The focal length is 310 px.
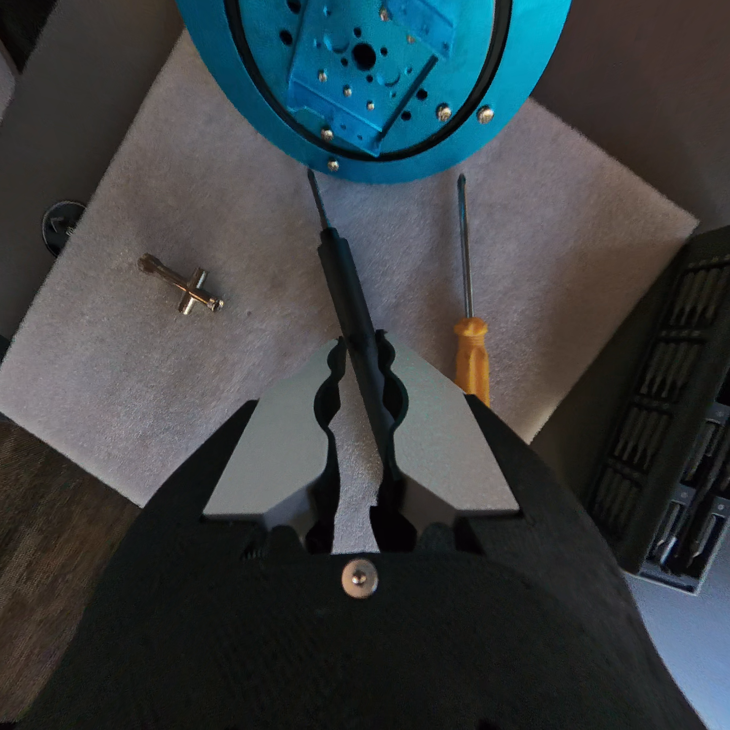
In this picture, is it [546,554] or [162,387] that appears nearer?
[546,554]

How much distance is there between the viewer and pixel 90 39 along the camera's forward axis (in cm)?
16.5

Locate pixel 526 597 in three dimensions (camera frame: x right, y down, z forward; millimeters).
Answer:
(25, 36, 48)

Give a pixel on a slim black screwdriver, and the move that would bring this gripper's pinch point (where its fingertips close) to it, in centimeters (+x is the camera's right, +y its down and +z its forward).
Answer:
(347, 284), offset (-0.7, -2.6, -0.3)

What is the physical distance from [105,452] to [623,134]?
34.0 centimetres

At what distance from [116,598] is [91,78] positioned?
252 mm

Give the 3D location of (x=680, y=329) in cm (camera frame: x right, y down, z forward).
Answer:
(15.9, -1.8, 15.4)

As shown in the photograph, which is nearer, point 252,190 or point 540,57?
point 540,57

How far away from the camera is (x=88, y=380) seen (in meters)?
0.180

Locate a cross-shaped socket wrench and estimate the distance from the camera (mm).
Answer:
[181,285], 165 mm

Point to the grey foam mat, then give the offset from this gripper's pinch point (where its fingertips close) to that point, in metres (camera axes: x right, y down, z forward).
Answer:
(197, 375), offset (-0.095, 0.019, 0.025)

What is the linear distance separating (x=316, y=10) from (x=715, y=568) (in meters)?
0.332

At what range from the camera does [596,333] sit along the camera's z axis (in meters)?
0.169

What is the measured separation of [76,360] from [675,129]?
353 millimetres

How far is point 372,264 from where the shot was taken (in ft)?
0.555

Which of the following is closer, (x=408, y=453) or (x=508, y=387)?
(x=408, y=453)

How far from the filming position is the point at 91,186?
0.173 metres

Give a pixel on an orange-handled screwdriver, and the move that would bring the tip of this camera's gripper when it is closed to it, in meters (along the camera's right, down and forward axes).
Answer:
(470, 316), offset (0.057, -0.013, 0.008)

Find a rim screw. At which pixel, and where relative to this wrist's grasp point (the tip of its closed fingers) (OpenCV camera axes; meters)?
[333,163], offset (-0.014, -0.083, -0.006)

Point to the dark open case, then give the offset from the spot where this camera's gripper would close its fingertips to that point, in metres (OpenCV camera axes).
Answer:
(671, 395), offset (0.150, 0.028, -0.005)

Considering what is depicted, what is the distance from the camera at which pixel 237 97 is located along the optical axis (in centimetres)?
12.3

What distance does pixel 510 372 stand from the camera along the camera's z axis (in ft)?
0.565

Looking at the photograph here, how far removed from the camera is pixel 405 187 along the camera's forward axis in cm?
16.5
